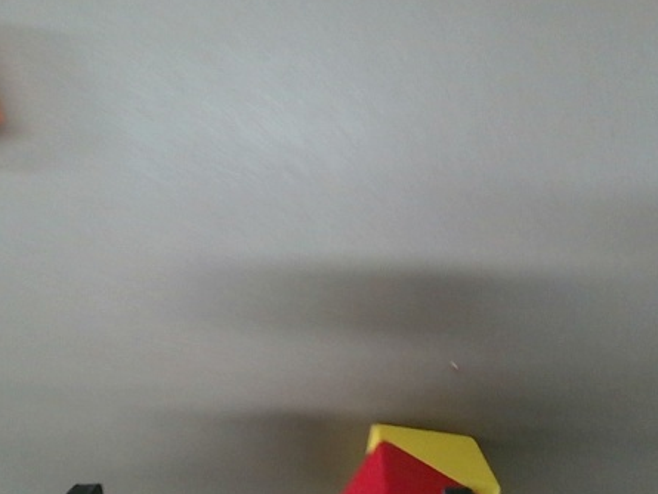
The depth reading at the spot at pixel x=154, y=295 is 0.274m.
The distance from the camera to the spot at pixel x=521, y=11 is 0.254m.
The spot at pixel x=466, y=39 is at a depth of 0.256m.
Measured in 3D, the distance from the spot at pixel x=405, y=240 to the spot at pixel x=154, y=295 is 0.123m.
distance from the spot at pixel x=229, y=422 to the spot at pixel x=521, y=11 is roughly 0.232m
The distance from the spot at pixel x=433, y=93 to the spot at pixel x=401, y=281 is 0.085m.
